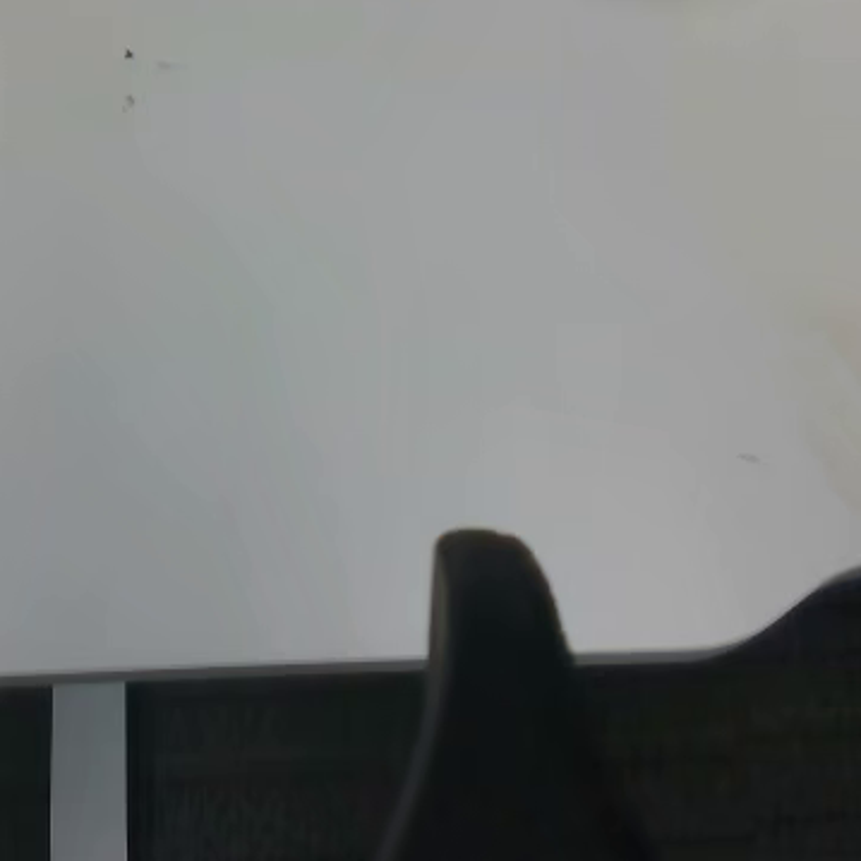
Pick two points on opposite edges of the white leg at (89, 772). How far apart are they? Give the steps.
True span ≈ 6.5 cm
Opposite edges: (51, 772), (125, 772)
Span in the image = 125 − 51 = 74 px
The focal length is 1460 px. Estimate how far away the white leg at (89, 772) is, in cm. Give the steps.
Distance = focal length × true span / span in the image = 1460 × 6.5 / 74 = 128.2 cm
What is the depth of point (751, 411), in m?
0.50
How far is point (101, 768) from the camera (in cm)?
129.0
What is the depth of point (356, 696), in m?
1.32
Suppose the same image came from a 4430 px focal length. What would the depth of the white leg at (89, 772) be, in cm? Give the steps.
Distance = focal length × true span / span in the image = 4430 × 6.5 / 74 = 389.1 cm
